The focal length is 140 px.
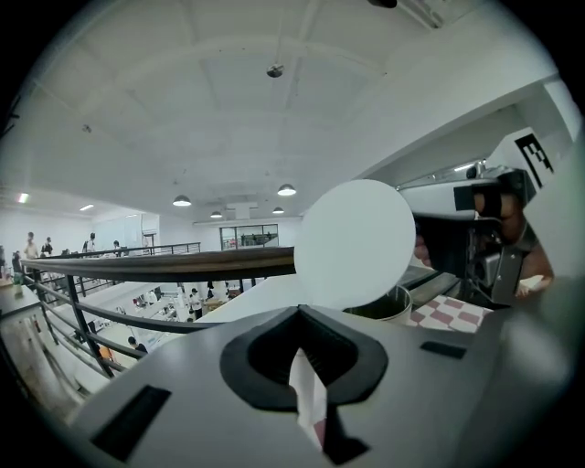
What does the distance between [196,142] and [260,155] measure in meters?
1.745

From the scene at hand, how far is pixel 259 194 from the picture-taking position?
5.696m

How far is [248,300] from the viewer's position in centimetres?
164.9

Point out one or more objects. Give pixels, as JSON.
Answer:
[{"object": "tea bag", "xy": [306, 402]}]

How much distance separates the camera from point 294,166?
4.150 meters

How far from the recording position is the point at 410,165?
233.9cm

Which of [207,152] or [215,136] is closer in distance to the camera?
[215,136]

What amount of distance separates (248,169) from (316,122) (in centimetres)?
248.4

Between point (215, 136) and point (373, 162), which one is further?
point (215, 136)

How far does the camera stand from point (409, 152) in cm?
147.1

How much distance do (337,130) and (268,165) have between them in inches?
89.06

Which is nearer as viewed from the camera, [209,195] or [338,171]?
[338,171]

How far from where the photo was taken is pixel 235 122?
2.349m

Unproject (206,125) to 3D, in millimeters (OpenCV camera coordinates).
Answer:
(-1920, -2393, 2211)

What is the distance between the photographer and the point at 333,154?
3.107 meters

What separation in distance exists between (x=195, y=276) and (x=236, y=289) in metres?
7.115

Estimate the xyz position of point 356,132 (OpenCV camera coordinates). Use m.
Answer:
(1.201, -1.984, 2.164)

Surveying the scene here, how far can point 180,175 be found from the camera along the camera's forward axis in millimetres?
3506
